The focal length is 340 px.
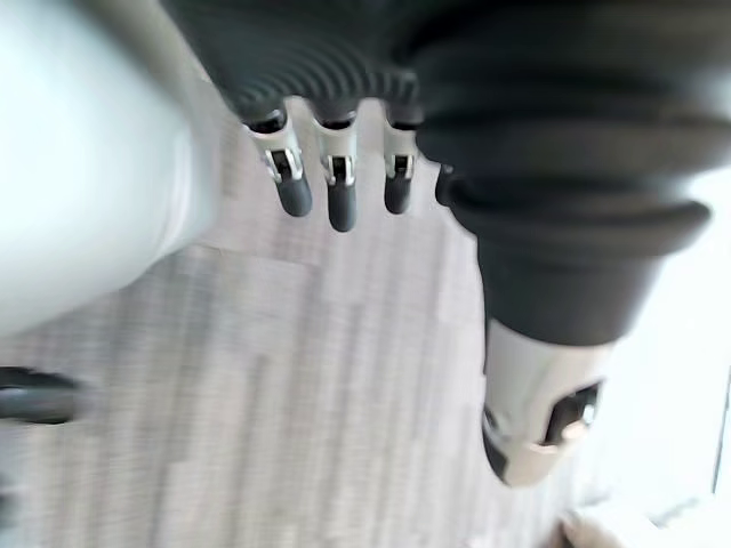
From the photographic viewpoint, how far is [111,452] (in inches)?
20.70

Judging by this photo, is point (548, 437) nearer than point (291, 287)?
Yes

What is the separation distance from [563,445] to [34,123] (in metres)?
0.22

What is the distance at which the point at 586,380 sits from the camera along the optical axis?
0.07m

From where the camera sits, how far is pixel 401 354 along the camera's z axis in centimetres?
84.7

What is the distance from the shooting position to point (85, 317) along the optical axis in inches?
19.75

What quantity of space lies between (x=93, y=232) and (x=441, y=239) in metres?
0.80

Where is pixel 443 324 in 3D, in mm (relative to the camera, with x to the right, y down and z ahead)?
(182, 111, 925)

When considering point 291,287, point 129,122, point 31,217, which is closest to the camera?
point 31,217

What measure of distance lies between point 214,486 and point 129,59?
66.3 cm

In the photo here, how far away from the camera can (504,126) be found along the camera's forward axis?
51 millimetres

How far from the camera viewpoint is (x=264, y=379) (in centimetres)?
65.9

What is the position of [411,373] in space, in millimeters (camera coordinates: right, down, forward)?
(90, 228, 867)

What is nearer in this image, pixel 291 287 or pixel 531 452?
pixel 531 452

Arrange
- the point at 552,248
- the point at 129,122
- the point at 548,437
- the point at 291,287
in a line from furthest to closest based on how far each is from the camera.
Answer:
1. the point at 291,287
2. the point at 129,122
3. the point at 548,437
4. the point at 552,248

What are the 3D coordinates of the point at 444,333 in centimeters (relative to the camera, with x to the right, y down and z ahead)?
(18.6, 13.6, 92.9)

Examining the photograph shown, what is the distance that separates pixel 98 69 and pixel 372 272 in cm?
63.9

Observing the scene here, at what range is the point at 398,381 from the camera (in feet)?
2.77

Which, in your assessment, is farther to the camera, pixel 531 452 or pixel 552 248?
pixel 531 452

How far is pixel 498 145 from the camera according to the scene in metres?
0.05

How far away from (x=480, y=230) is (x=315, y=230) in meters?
0.66

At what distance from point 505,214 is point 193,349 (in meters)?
0.64

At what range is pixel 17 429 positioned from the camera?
0.46m
